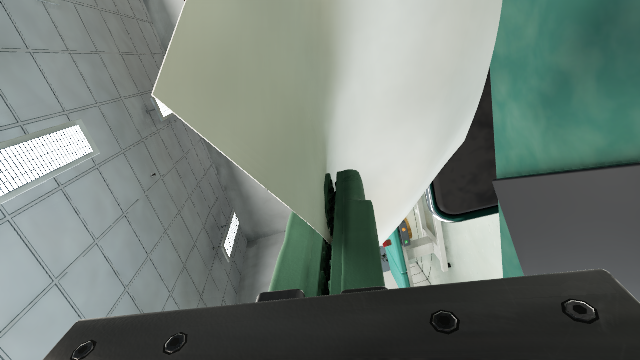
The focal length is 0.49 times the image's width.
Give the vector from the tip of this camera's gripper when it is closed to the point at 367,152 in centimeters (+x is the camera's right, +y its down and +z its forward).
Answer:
(2.0, -2.1, 3.7)

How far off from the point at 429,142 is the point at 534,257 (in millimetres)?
349

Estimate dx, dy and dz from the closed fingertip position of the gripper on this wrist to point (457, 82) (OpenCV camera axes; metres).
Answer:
(0.081, -0.068, 0.056)

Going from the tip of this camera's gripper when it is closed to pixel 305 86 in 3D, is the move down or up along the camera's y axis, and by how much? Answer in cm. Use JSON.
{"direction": "up", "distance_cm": 3.4}

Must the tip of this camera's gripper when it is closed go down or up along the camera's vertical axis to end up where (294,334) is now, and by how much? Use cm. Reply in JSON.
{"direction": "down", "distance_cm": 2.3}

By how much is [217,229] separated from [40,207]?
385.6 cm

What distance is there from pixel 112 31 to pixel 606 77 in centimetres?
582.8

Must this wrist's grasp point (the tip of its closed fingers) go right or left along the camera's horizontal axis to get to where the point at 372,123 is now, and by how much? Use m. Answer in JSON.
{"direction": "right", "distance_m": 0.020}

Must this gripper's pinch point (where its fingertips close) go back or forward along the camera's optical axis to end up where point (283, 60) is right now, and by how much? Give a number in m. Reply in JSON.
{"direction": "back", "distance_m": 0.073}

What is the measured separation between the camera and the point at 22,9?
3.09 meters

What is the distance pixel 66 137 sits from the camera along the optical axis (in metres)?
2.74

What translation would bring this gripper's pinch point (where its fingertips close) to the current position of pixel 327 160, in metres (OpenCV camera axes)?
(-0.005, -0.014, -0.002)

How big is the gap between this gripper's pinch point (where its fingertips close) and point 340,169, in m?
0.03

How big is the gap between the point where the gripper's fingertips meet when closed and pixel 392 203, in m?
0.10

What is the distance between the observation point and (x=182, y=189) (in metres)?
5.38

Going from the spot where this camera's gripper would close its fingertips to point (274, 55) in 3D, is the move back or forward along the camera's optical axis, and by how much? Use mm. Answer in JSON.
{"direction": "back", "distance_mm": 80}

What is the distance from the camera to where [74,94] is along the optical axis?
3457 millimetres

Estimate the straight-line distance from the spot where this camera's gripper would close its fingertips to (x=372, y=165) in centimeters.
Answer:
5.6

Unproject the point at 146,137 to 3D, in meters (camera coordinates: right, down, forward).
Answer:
(-2.533, -0.620, 4.706)

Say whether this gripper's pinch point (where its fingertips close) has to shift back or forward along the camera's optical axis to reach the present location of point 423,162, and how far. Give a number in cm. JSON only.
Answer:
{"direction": "forward", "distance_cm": 8.1}
